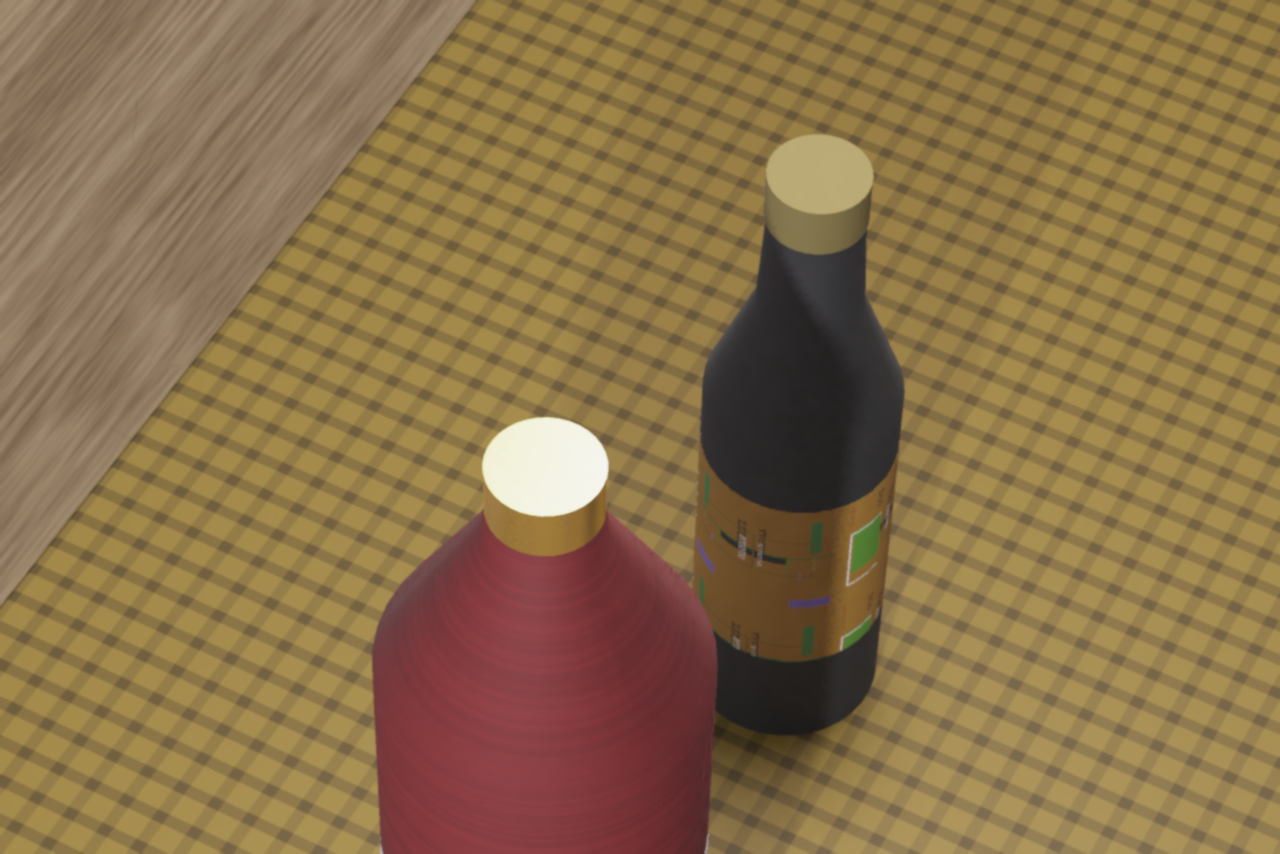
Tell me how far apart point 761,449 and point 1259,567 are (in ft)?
0.753

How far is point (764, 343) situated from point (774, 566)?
0.086m

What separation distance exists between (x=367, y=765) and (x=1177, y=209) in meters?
0.363

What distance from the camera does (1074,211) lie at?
4.971ft

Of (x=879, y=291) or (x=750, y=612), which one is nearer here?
(x=750, y=612)

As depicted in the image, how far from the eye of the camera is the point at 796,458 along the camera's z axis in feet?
4.148

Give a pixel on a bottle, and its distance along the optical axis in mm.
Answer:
(800, 457), 1264 mm

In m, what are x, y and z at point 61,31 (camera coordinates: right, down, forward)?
(-0.339, -0.232, 2.544)

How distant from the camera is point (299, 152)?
2.487 metres

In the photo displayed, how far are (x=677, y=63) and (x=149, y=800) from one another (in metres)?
0.361

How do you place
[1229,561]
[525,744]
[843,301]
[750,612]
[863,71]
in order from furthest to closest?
[863,71] → [1229,561] → [750,612] → [843,301] → [525,744]

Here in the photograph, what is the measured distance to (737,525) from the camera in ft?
4.260

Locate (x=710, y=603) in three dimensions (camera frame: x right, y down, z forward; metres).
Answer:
(0.022, 0.055, 1.340)

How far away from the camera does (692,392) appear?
1.460m

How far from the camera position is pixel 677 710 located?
1084 mm

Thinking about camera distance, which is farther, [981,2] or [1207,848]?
[981,2]

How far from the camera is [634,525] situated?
1.424 metres

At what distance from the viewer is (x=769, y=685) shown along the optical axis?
53.25 inches
